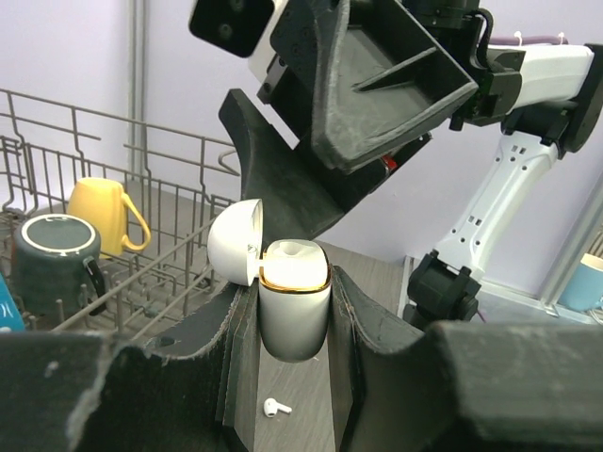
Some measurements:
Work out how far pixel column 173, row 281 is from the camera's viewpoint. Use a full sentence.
The distance between the lens and pixel column 173, row 281 is 0.560 metres.
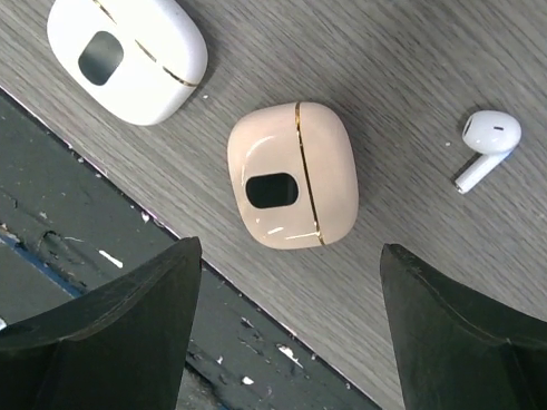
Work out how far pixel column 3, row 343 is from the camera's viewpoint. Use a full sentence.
The distance between the lens and pixel column 3, row 343 is 0.061 metres.
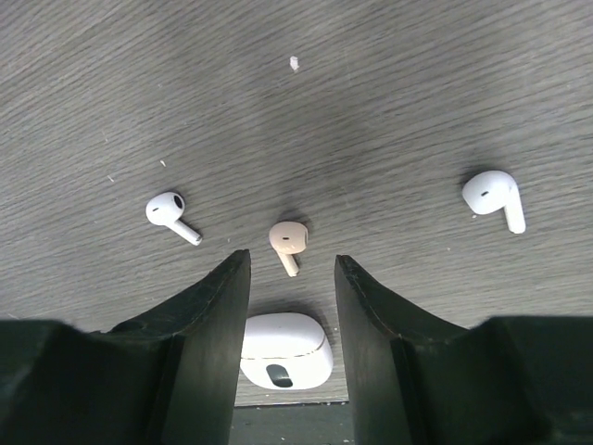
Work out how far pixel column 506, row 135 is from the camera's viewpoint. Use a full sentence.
The distance between the lens and pixel column 506, row 135 is 0.133 metres.
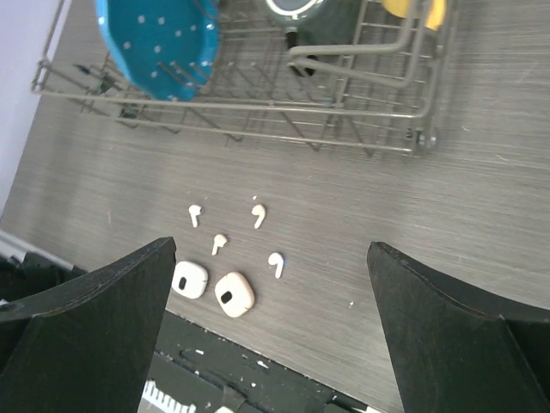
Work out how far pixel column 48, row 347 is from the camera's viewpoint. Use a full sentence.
The distance between the lens and pixel column 48, row 347 is 0.066 metres.
